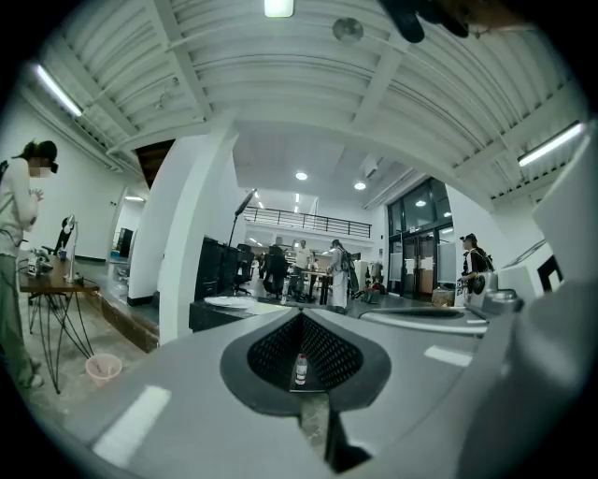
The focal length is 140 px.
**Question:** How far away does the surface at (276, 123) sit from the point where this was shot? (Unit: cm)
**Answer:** It's 128.5 cm away.

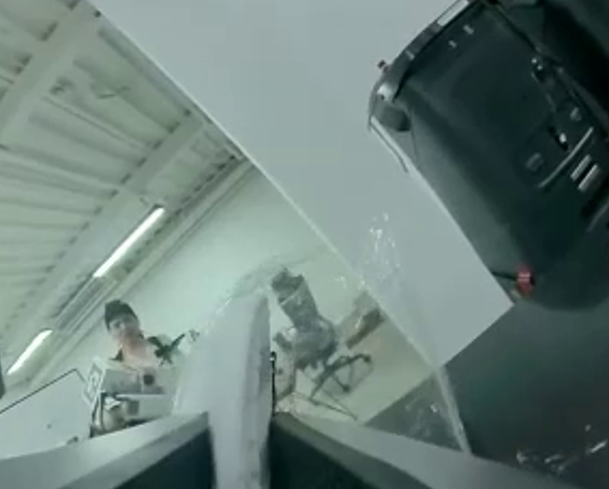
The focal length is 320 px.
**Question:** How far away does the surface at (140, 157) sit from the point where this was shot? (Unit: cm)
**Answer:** It's 283.9 cm away.

